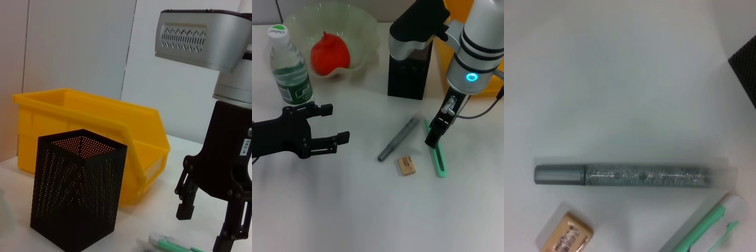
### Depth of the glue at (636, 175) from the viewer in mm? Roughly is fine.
205 millimetres

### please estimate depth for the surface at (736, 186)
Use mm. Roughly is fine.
216 millimetres

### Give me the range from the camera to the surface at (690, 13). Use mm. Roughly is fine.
227 millimetres

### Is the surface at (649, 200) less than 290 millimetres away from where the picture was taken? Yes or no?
Yes

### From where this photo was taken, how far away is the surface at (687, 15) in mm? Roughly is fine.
227 millimetres

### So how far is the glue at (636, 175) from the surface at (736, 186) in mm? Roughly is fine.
68 millimetres

